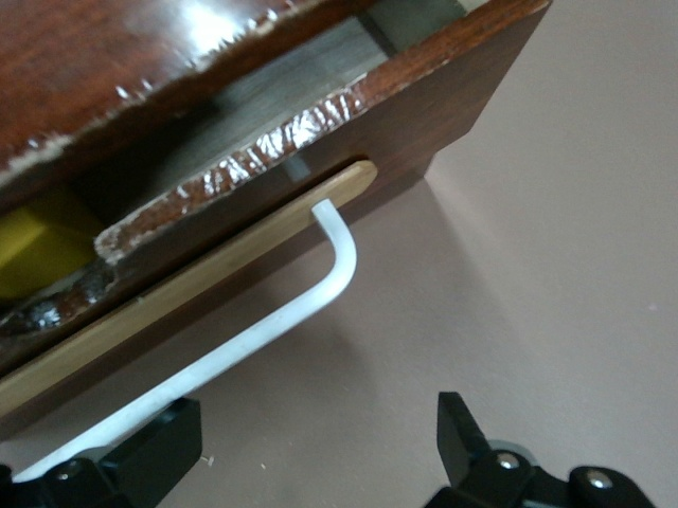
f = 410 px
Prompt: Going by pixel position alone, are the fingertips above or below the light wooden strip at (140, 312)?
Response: Below.

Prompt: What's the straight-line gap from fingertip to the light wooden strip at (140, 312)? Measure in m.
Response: Approximately 0.078 m.

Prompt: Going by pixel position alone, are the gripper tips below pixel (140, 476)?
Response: No.

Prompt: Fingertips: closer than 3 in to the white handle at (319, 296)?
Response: yes

